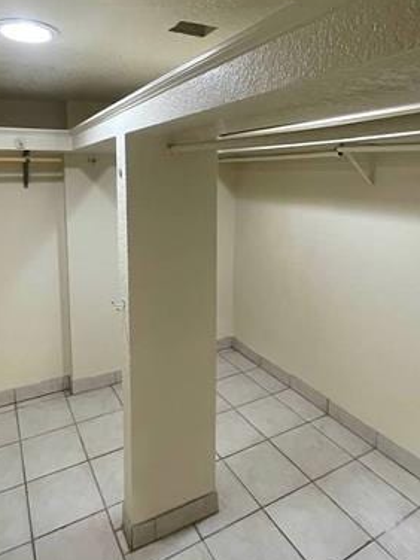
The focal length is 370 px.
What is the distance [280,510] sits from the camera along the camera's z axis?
218 centimetres

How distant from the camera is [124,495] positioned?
2057 millimetres

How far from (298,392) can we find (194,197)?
6.85 feet

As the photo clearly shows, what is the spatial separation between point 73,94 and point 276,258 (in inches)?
78.1

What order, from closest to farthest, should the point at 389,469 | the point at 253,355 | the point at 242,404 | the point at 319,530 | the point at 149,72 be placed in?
the point at 149,72 → the point at 319,530 → the point at 389,469 → the point at 242,404 → the point at 253,355

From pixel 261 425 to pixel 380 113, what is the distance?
7.83 ft

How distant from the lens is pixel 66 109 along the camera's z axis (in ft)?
7.69

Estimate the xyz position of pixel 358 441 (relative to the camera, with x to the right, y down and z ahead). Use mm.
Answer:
(913, 983, 2712)

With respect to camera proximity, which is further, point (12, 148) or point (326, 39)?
point (12, 148)

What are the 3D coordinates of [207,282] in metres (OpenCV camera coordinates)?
(-0.02, -0.01, 1.75)

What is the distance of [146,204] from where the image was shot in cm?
149

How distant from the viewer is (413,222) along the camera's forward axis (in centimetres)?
212

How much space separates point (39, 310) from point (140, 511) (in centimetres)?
151

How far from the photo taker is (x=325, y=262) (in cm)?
269

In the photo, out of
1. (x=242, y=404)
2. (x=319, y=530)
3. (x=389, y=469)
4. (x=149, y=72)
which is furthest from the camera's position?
(x=242, y=404)

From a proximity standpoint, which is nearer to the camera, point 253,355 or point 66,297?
point 66,297

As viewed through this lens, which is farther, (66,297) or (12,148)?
(66,297)

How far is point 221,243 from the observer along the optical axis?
11.4ft

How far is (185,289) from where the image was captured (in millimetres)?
1702

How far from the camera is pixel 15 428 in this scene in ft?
8.43

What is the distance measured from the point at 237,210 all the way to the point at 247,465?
1960 mm

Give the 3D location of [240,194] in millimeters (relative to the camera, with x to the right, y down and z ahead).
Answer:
(268, -803, 3321)

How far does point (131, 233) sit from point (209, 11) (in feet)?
2.80
